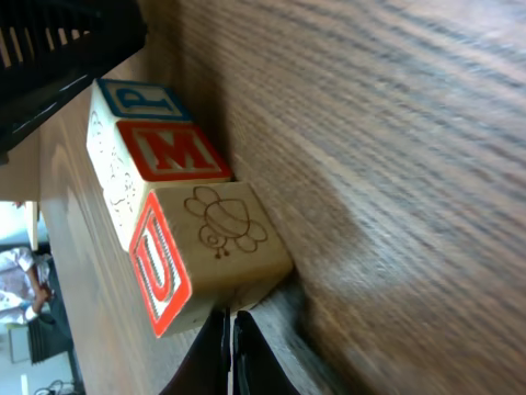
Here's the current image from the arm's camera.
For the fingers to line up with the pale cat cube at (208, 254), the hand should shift 0.005 m left.
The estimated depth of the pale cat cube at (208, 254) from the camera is 0.084 m.
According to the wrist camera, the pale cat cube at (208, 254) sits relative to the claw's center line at 0.024 m up.
